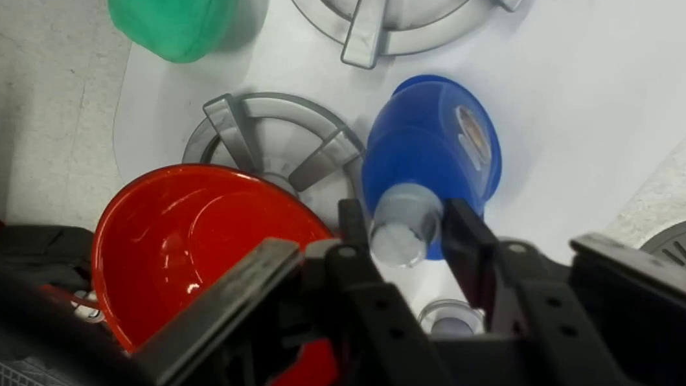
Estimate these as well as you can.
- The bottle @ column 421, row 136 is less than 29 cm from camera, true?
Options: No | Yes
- Yes
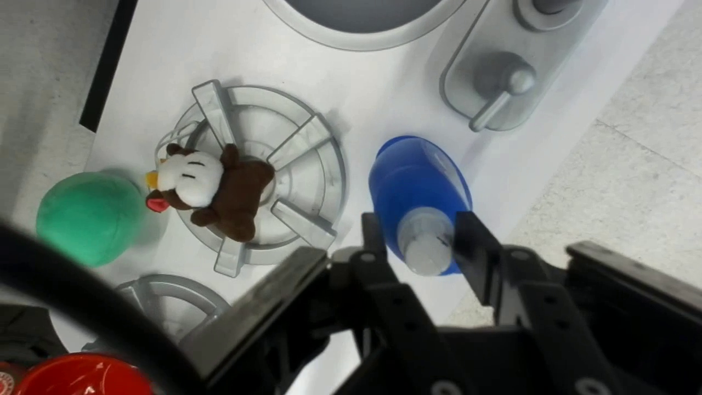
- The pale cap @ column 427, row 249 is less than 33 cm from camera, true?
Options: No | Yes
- Yes
